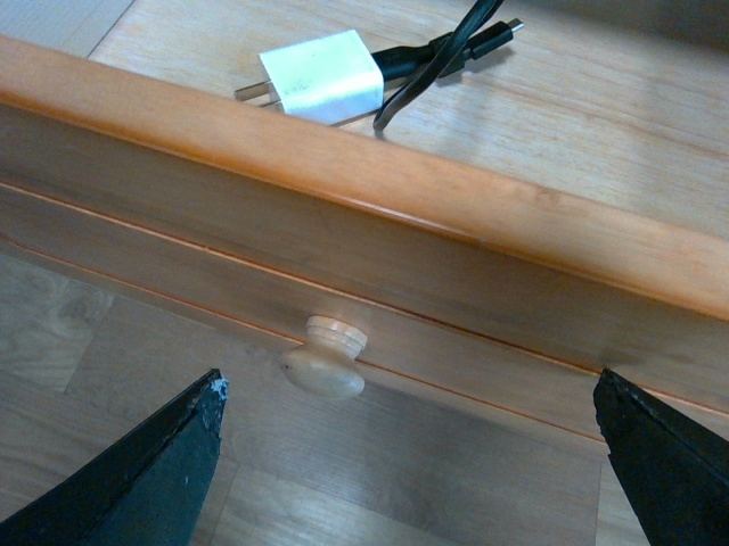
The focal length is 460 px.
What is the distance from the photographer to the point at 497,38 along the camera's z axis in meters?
0.187

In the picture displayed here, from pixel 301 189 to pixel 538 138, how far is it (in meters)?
0.150

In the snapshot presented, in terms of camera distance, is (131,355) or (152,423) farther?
(131,355)

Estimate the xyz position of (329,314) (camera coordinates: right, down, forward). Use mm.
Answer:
(-9, 9, 116)

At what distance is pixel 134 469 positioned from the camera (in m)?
0.068

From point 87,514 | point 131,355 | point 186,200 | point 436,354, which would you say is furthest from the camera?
point 131,355

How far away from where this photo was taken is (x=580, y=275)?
68mm

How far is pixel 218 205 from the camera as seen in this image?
0.264 ft

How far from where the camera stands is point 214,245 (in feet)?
0.320

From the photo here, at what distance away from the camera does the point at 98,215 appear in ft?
0.339

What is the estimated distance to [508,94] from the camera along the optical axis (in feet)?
0.642

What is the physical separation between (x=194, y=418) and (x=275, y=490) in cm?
42.1

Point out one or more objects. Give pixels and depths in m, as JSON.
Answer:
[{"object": "round knob", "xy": [326, 361], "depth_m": 0.112}, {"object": "charger", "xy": [324, 74], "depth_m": 0.161}]

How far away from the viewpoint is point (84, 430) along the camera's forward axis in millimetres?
465

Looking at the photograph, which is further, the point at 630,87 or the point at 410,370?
the point at 630,87

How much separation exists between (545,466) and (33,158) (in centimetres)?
50.6

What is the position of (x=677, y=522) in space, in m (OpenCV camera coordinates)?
(0.052, 0.041, 0.075)

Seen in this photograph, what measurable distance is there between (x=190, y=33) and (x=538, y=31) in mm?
160
